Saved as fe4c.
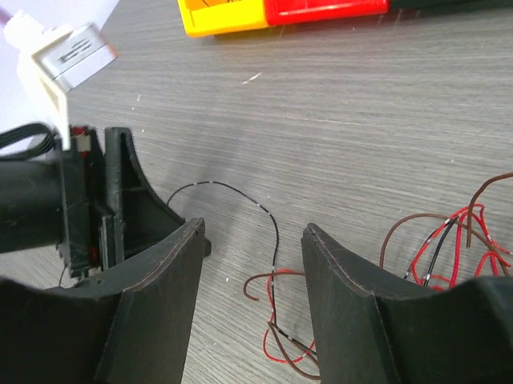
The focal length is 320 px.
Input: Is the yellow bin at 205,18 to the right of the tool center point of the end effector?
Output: nope
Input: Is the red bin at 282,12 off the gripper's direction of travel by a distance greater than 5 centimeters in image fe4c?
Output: nope
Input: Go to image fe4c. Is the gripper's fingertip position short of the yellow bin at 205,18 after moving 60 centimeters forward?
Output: nope
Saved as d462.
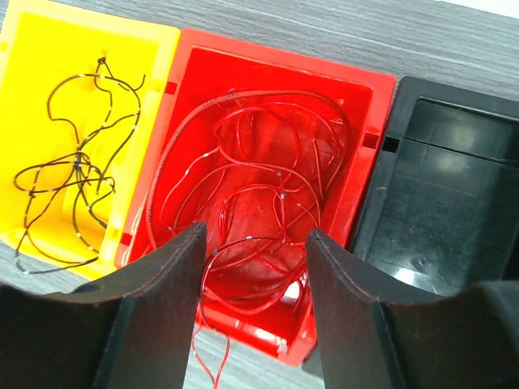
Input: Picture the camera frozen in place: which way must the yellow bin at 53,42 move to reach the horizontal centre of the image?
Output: right
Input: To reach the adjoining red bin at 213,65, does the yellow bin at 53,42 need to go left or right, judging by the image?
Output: right
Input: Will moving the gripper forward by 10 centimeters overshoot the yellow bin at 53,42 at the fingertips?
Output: nope
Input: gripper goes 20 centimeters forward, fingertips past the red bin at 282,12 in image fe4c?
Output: nope
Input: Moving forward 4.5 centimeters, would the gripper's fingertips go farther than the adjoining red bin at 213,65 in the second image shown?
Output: nope
